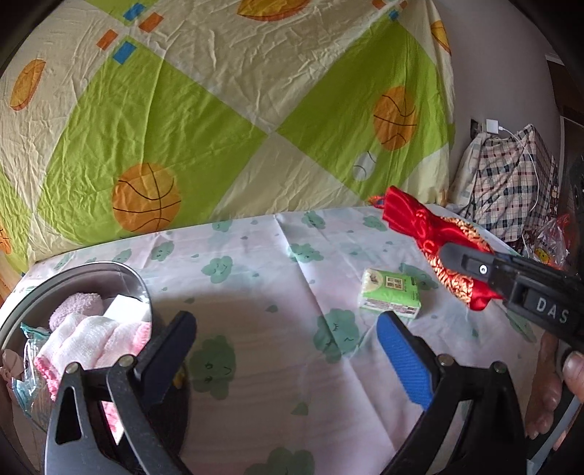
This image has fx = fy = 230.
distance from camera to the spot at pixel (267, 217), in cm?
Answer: 44.0 centimeters.
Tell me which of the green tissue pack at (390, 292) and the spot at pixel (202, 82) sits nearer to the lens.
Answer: The green tissue pack at (390, 292).
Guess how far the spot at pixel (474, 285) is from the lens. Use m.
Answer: 0.107 meters.
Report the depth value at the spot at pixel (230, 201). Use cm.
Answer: 42.5 centimeters.
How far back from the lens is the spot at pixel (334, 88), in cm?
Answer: 33.9 centimeters.
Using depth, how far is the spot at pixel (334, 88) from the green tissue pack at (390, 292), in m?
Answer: 0.377 meters.
